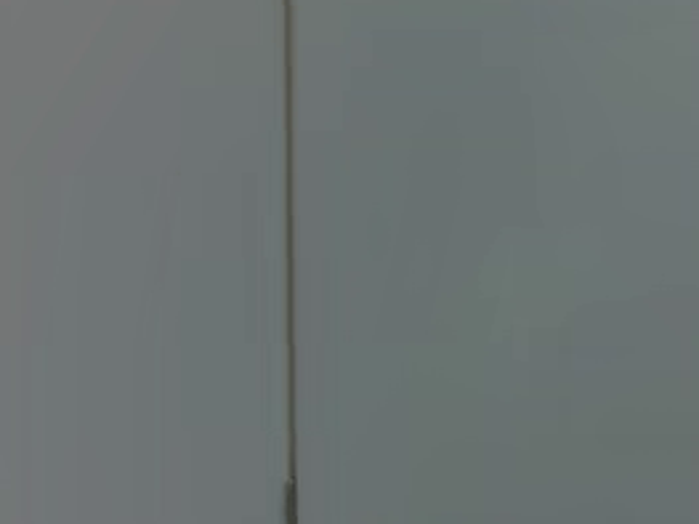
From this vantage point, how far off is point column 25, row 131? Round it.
around 0.57 meters

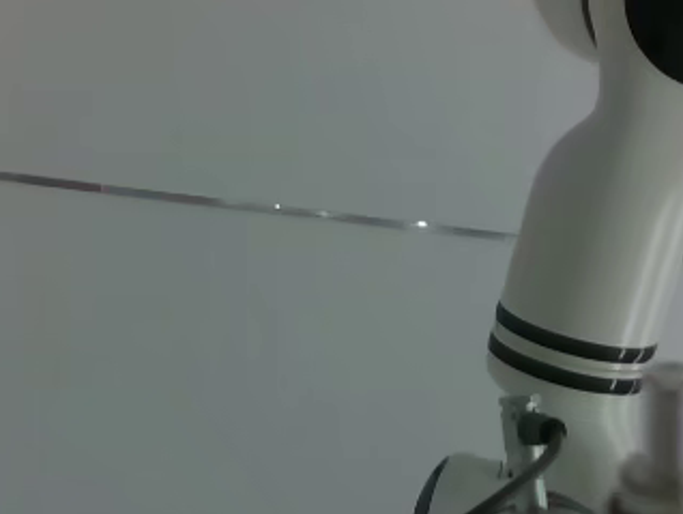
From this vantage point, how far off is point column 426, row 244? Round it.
around 0.81 meters

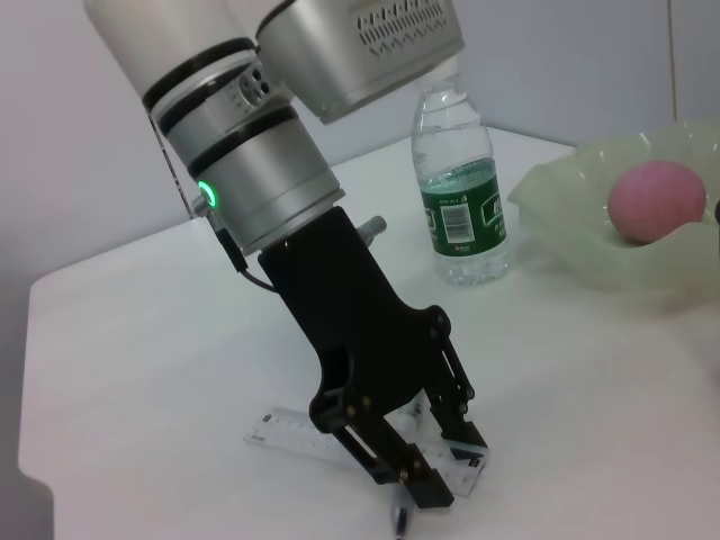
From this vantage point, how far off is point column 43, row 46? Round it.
around 0.75 meters

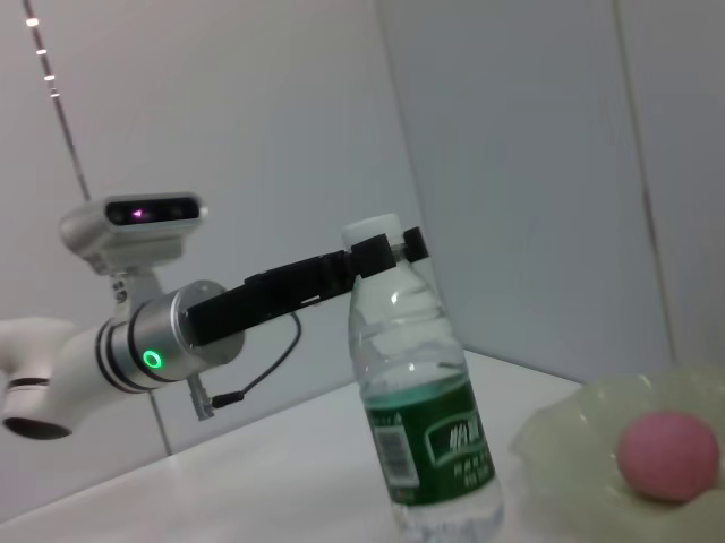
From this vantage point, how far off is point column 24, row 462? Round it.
around 0.76 meters

